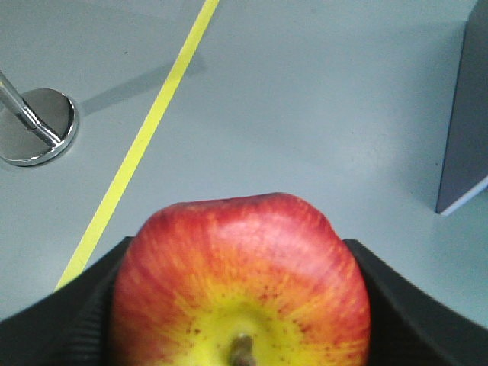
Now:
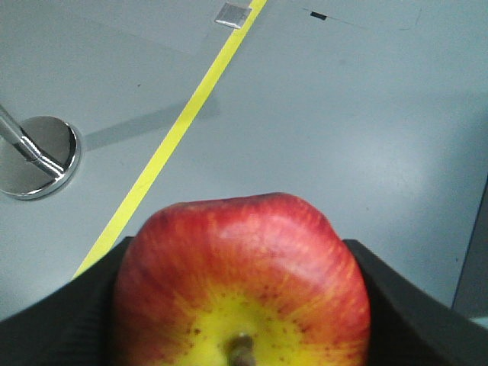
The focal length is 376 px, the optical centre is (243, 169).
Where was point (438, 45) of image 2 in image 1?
out of view
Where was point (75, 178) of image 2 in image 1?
[74, 144]
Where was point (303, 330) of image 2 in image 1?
moved
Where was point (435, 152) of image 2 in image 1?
[407, 77]
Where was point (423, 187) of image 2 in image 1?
[401, 107]
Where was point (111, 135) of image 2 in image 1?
[106, 99]
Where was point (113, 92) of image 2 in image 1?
[101, 61]
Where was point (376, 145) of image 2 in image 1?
[354, 77]
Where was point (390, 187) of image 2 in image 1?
[371, 111]
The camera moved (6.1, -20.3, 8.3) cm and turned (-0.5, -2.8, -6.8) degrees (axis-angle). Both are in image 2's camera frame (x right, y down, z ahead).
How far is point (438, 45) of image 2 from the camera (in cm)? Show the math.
In image 1: out of view, so can't triangulate
Estimated depth ≈ 136.2 cm
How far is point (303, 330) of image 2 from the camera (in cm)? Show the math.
In image 1: it moved, so can't triangulate
Estimated depth ≈ 8.7 cm
